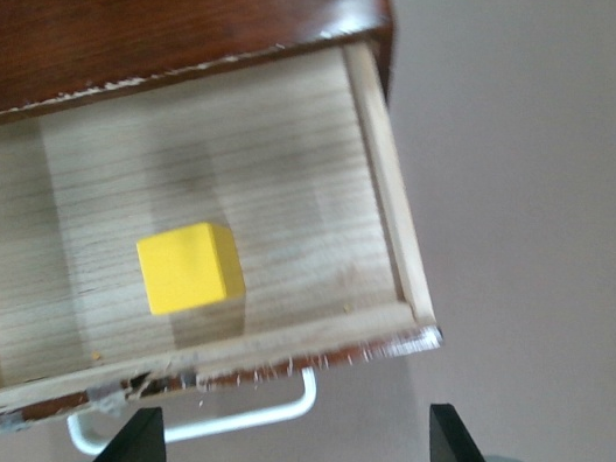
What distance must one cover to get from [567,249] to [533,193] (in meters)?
0.060

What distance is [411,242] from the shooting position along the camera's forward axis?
26.1 centimetres

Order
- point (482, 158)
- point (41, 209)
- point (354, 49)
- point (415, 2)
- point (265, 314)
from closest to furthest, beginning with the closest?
point (354, 49) < point (265, 314) < point (41, 209) < point (482, 158) < point (415, 2)

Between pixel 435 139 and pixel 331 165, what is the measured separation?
6.38 inches

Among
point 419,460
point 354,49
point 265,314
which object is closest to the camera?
point 354,49

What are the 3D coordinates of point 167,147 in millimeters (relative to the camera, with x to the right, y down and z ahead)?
(-102, -60, 335)

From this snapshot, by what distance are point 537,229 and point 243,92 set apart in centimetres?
28.7

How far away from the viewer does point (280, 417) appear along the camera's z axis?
0.892ft

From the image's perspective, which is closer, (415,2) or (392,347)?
(392,347)

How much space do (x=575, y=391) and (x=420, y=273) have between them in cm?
24.2

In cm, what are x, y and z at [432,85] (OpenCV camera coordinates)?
(12.2, -14.2, 44.3)

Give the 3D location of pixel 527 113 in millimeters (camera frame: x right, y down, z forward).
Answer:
(211, -112, 427)

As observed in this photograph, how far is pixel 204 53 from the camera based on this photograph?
0.805 feet

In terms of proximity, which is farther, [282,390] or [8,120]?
[282,390]

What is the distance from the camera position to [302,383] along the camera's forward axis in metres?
0.411

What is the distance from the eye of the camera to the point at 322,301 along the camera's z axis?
31.1 cm

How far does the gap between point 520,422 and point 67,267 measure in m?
0.395

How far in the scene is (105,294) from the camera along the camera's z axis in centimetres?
33.0

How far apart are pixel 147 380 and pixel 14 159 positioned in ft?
0.673

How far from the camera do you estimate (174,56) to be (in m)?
0.248

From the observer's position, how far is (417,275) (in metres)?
0.259

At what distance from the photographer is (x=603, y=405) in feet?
1.236

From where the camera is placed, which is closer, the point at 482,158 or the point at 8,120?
the point at 8,120
